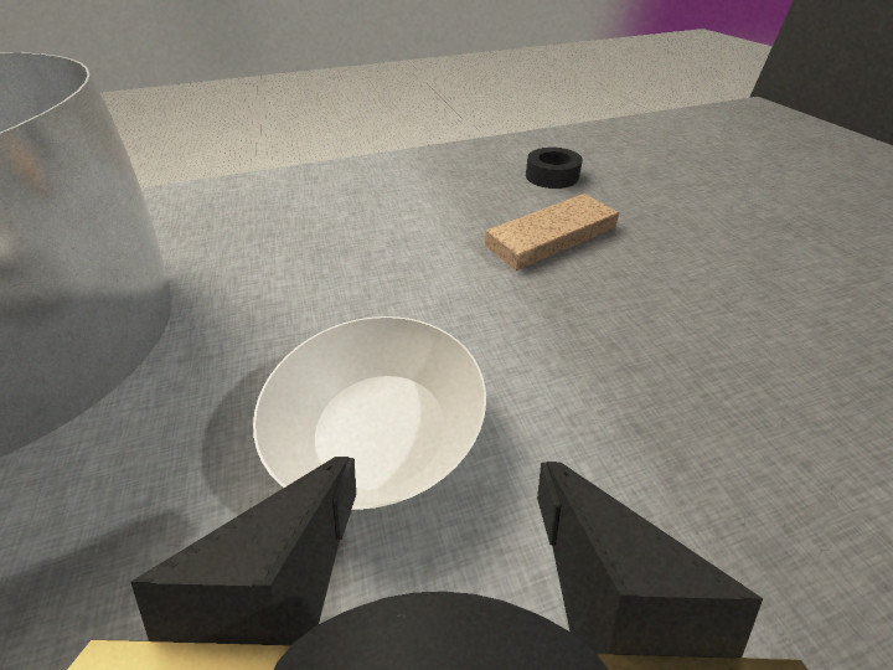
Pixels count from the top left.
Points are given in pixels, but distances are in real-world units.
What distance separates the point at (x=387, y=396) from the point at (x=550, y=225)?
around 19.8cm
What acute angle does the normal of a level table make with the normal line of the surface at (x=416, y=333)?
around 60 deg
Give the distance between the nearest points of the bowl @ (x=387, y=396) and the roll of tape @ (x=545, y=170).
around 25.1cm
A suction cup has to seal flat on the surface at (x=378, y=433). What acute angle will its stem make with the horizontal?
around 90 deg
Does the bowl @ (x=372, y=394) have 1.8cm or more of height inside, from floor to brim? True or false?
true
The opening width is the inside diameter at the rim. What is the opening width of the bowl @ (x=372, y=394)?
around 10.7cm
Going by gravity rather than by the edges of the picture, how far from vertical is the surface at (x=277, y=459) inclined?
around 31 deg
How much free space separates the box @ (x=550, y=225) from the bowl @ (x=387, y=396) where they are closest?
around 11.2cm
